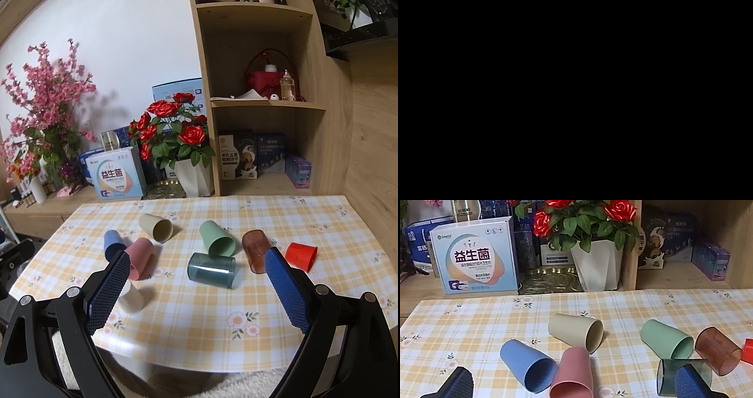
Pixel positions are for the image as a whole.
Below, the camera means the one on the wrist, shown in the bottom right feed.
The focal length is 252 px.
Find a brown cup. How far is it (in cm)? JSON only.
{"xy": [717, 357], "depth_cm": 42.2}
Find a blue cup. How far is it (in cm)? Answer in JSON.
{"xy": [527, 367], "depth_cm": 39.7}
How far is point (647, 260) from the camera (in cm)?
91.4
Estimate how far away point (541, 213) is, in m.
0.64
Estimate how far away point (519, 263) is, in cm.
91.1
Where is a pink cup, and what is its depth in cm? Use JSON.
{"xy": [572, 379], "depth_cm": 37.0}
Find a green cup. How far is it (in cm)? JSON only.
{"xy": [666, 339], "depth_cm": 45.8}
